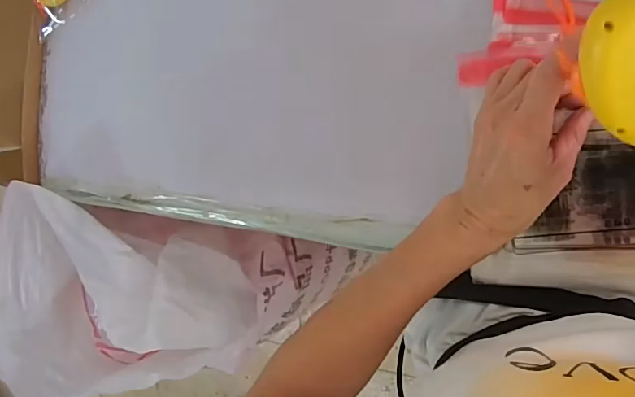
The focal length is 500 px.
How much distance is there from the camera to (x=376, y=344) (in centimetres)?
32.0

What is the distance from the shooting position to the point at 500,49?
323 mm

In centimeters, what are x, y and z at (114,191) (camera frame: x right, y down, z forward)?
(-23.5, -1.3, 54.1)

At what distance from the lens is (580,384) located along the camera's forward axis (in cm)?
18.4

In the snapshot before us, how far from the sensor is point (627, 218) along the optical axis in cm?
29.0

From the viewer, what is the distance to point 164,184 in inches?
19.70

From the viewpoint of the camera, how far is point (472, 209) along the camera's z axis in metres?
0.300

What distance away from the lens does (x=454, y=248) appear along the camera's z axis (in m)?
0.303

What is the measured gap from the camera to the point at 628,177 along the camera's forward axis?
0.287m

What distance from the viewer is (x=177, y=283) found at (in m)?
0.499
